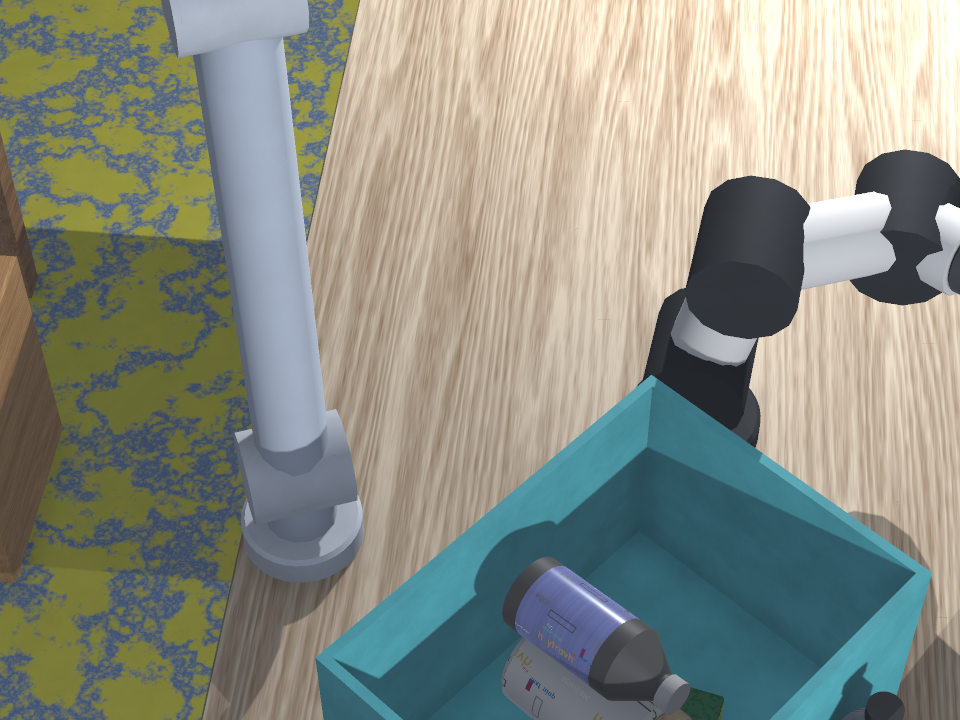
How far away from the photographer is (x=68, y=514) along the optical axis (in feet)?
9.919

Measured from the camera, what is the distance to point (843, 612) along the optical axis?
68.55 inches

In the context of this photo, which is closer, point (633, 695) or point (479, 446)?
point (633, 695)

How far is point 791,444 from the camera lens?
199.1 cm

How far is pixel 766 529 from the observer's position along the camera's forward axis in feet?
5.757

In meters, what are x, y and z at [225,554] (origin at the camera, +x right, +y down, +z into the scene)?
(-0.375, 0.287, 2.974)

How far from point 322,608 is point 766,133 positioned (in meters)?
0.788

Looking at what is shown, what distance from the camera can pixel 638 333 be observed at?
6.842ft

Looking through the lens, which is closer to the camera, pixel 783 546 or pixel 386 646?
pixel 386 646

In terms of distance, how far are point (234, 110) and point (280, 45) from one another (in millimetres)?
59

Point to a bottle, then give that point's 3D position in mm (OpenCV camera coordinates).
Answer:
(592, 636), at (90, 221, 1615)

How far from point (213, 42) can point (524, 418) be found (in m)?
0.697

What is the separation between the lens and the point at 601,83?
7.653 ft

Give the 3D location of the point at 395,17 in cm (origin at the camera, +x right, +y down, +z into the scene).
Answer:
(-10.1, -40.9, 241.1)

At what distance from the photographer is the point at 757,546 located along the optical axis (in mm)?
1782

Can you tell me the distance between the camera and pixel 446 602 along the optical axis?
168.4 centimetres

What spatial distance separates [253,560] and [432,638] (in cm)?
26.3

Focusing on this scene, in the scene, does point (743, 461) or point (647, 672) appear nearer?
point (647, 672)
